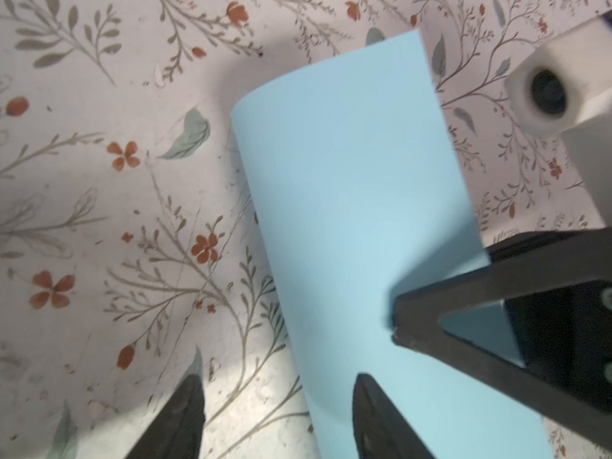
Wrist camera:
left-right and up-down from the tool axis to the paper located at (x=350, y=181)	1.2 in right, 1.8 in up.
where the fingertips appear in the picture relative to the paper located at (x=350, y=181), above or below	Below.
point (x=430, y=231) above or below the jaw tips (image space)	Above.
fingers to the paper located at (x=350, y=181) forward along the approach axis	2.0 in.
